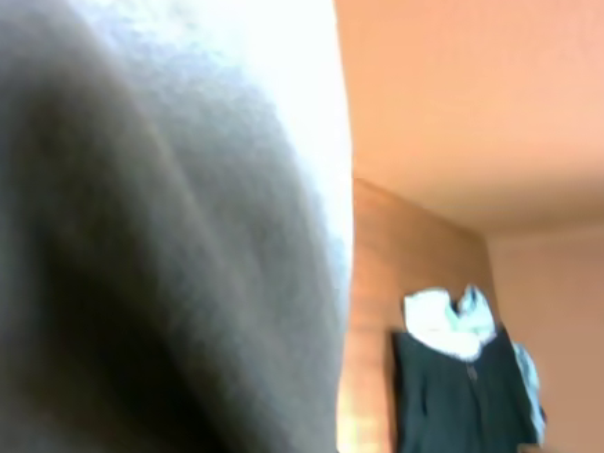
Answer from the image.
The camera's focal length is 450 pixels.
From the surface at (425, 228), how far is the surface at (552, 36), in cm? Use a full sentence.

The real-world distance between the surface at (425, 228) and the surface at (552, 36) is approximately 45.5cm.

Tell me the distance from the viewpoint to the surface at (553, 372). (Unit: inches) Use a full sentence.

The camera sees the surface at (553, 372) at a depth of 37.5in.

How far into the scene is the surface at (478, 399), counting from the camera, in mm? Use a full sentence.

In camera coordinates, the surface at (478, 399) has a depth of 785mm.

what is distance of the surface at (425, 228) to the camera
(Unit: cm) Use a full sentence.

The z-distance from the camera to the surface at (425, 228) is 83.9cm.

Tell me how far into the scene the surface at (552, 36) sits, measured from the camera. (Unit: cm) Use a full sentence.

The surface at (552, 36) is at a depth of 41.7cm.

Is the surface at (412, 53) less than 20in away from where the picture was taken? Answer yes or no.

Yes.

